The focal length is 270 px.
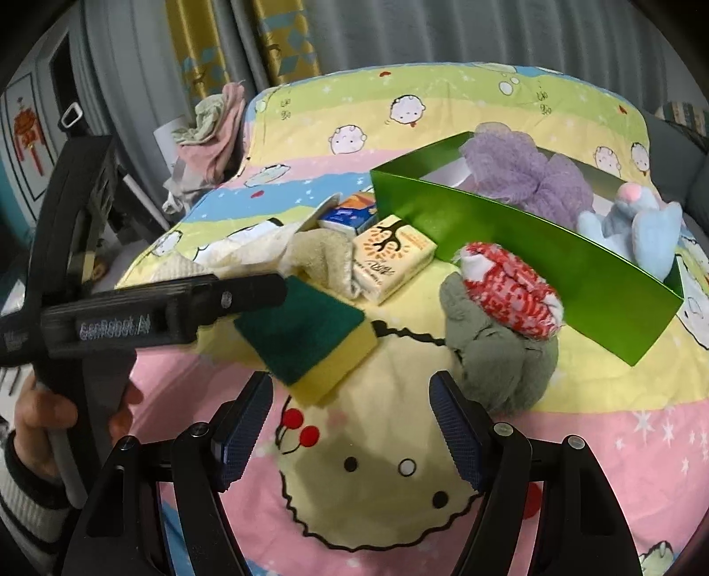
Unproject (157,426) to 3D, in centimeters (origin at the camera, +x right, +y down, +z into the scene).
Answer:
(-15.7, 9.9, 16.3)

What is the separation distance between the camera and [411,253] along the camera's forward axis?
212 mm

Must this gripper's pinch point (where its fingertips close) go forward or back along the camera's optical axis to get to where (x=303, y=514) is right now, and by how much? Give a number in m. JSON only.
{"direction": "back", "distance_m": 0.018}

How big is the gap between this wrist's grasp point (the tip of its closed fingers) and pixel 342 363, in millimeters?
29

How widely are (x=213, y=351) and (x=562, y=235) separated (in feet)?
0.908

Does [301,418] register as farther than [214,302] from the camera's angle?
Yes

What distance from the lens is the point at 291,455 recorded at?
140 millimetres

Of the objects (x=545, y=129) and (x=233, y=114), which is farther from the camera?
(x=233, y=114)

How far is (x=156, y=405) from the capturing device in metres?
0.178

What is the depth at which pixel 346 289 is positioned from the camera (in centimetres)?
20.5

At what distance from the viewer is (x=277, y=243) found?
0.846 feet

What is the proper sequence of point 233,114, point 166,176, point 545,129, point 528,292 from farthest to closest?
point 166,176
point 233,114
point 545,129
point 528,292

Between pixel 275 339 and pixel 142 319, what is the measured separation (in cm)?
9.9

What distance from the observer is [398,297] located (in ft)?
0.706

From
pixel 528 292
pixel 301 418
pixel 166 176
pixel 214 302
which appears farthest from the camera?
pixel 166 176

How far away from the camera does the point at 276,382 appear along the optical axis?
17.6 cm

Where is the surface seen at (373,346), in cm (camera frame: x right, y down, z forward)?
(1.4, 2.7, 17.0)

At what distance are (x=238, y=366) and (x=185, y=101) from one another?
4.313 ft

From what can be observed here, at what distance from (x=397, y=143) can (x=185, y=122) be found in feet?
3.213

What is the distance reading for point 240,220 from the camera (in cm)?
38.4

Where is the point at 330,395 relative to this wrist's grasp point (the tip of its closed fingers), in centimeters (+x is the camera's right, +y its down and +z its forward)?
(-1.4, 2.1, 3.7)

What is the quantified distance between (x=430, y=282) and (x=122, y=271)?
197.5 cm

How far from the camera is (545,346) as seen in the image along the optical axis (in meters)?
0.134

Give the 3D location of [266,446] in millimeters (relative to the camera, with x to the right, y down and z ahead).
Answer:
(-52, 86, 143)

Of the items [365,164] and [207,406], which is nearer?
[207,406]

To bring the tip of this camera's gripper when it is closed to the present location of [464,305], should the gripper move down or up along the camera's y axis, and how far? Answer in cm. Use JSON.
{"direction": "up", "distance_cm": 3.5}

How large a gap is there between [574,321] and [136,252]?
218.4cm
